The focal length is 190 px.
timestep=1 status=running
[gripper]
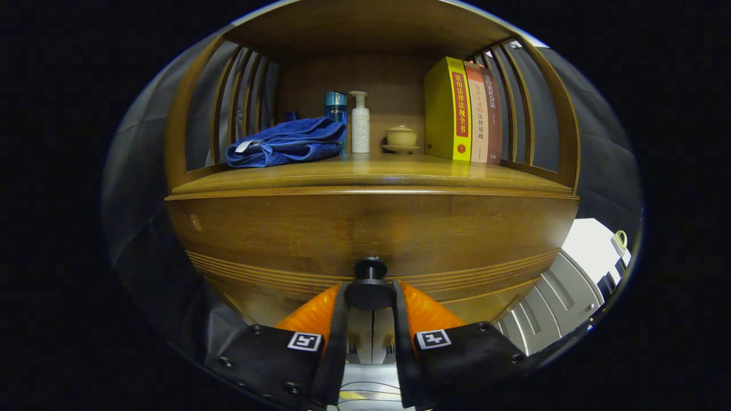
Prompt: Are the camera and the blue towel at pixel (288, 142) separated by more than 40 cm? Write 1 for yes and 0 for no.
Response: 0

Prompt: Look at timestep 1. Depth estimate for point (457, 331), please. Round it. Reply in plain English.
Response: The distance between the lens and point (457, 331) is 6 cm.

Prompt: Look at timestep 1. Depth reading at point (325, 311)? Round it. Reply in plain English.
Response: Point (325, 311) lies at roughly 10 cm from the camera.

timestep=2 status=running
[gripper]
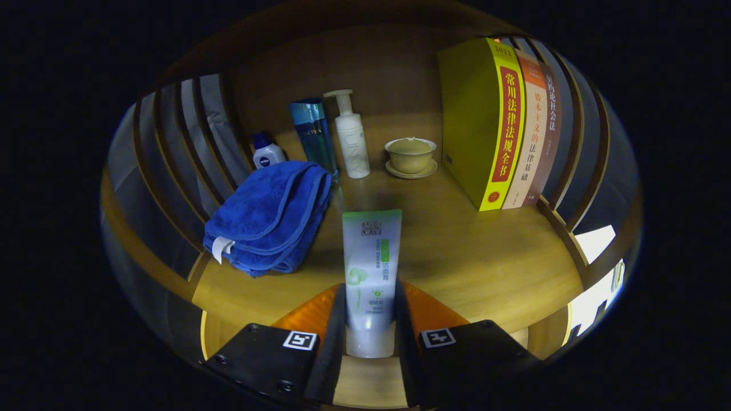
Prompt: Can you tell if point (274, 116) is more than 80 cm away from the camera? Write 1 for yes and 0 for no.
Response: 0

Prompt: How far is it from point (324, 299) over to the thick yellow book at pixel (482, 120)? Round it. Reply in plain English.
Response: As the crow flies, point (324, 299) to the thick yellow book at pixel (482, 120) is 29 cm.

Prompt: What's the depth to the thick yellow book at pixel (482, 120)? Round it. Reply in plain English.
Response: Seen from the camera, the thick yellow book at pixel (482, 120) lies at a depth of 19 cm.

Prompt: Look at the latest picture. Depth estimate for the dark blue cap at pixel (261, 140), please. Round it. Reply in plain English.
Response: The z-distance from the camera to the dark blue cap at pixel (261, 140) is 32 cm.

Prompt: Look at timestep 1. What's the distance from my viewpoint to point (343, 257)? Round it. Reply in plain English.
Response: Relative to the camera, point (343, 257) sits at a depth of 14 cm.

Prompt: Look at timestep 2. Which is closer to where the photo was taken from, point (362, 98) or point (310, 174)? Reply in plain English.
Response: Weighing point (362, 98) against point (310, 174) for camera distance, the nearer is point (310, 174).

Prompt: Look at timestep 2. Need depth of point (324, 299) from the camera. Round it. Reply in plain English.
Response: From the lens, point (324, 299) is about 12 cm away.

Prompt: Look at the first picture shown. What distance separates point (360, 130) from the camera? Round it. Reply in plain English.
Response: Looking through the camera, point (360, 130) is about 45 cm away.

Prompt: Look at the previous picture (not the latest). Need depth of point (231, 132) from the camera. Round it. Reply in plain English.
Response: Looking through the camera, point (231, 132) is about 27 cm away.

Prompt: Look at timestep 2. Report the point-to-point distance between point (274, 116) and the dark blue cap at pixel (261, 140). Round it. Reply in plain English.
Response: The distance of point (274, 116) from the dark blue cap at pixel (261, 140) is about 7 cm.

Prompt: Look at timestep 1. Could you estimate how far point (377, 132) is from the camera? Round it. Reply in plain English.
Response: Point (377, 132) has a depth from the camera of 50 cm.

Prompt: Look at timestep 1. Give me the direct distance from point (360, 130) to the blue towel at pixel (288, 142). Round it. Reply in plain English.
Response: The straight-line distance between point (360, 130) and the blue towel at pixel (288, 142) is 27 cm.

